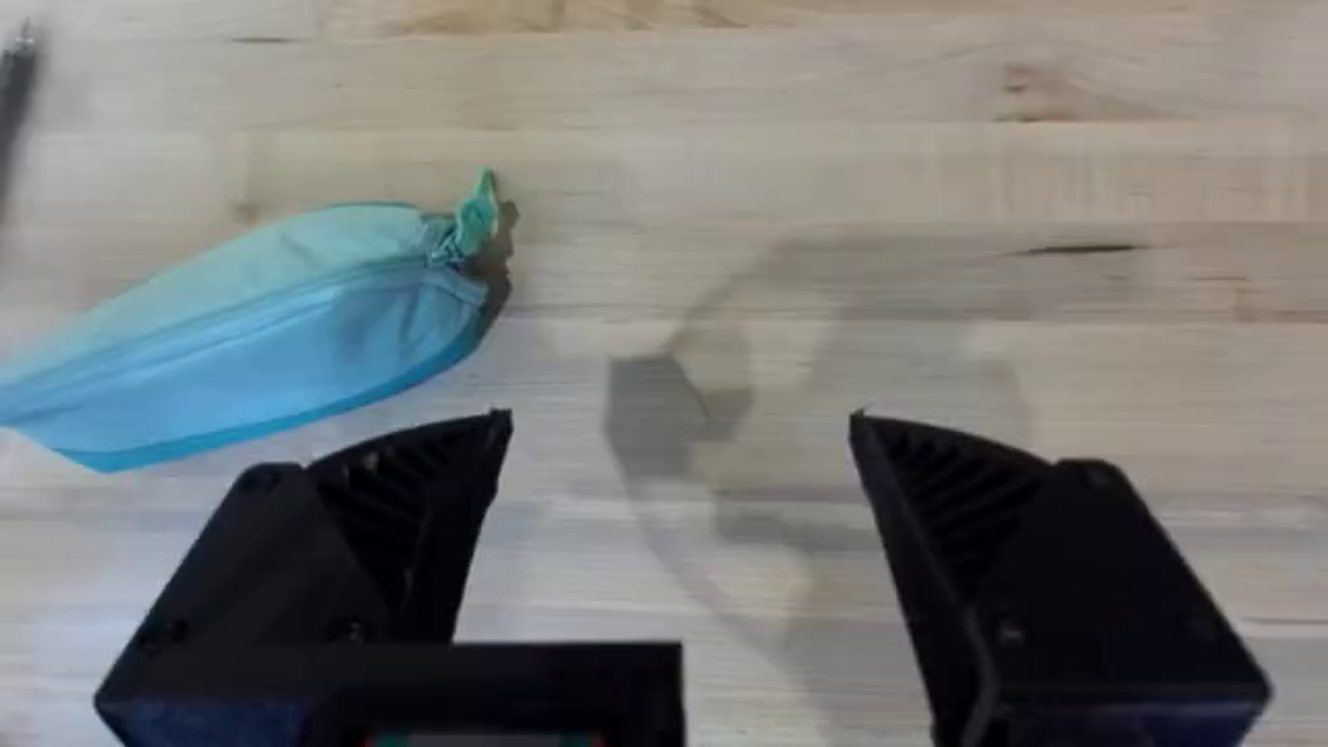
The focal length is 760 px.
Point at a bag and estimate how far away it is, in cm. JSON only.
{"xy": [306, 320], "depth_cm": 30.6}
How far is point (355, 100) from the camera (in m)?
0.375
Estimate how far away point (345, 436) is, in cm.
38.5
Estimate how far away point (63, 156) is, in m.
0.390
